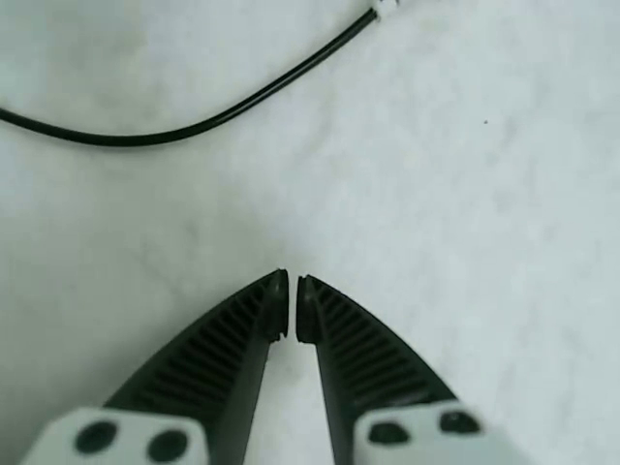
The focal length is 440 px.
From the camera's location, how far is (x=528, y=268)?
176 millimetres

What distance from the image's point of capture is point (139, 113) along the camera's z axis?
0.15 m

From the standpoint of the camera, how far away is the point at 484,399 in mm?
173

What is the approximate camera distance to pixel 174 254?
6.02 inches

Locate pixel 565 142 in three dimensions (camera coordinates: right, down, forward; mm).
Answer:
(101, -37, 179)

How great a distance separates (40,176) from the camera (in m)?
0.15

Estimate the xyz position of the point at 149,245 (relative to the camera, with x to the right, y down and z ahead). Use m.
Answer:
(-0.058, 0.004, 0.152)

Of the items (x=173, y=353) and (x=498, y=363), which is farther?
(x=498, y=363)

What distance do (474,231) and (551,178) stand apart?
0.129 feet

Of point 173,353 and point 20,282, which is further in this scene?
point 20,282

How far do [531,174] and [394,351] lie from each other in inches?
4.48

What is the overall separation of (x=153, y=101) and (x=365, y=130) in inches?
3.02

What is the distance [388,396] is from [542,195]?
0.13m

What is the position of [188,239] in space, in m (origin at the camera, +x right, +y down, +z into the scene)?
(-0.045, 0.002, 0.154)

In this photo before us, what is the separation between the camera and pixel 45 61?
14.9cm

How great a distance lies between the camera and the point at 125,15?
0.15 m

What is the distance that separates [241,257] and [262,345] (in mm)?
50

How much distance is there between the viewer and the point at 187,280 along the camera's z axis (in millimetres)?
153

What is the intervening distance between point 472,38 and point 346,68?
53 mm

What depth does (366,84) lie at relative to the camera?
16.6 centimetres
